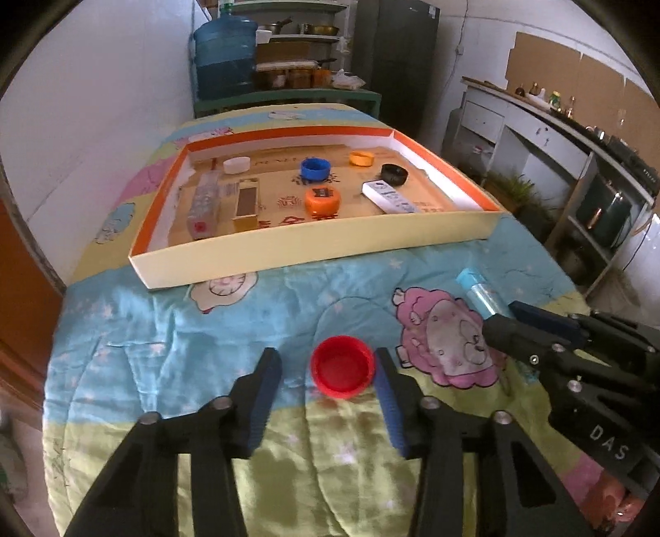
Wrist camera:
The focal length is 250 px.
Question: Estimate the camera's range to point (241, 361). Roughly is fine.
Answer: about 12 cm

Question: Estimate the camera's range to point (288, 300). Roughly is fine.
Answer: about 15 cm

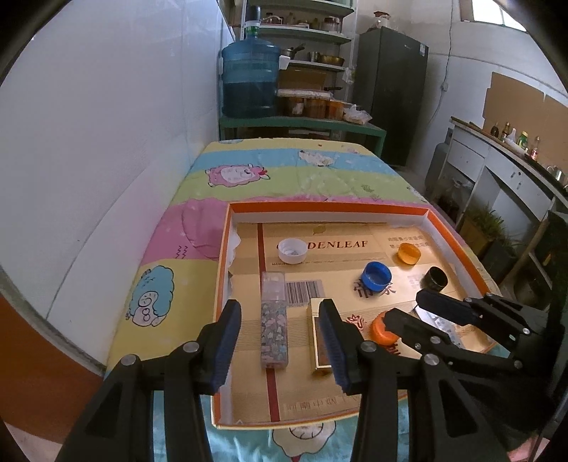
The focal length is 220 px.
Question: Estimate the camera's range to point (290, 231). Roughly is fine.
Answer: about 27 cm

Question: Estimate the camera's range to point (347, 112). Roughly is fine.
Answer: about 90 cm

